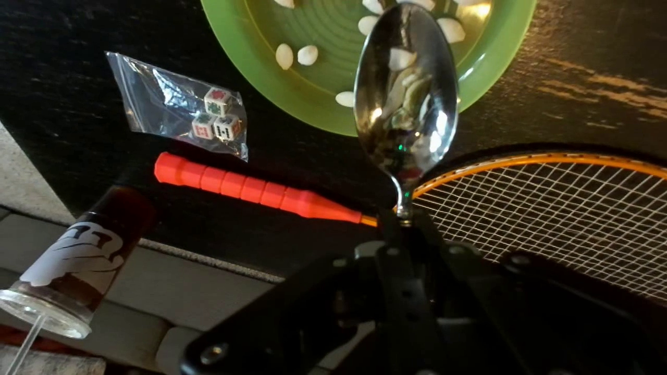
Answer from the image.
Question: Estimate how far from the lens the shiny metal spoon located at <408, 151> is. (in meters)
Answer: 0.156 m.

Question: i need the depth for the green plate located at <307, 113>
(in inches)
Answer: 11.1 in.

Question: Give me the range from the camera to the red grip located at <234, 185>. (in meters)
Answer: 0.357 m.

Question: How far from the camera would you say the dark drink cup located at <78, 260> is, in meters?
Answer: 0.366 m.

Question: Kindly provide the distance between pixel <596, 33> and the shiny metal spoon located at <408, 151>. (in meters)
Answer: 0.143 m.

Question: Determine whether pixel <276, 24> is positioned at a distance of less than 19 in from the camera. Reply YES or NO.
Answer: YES.

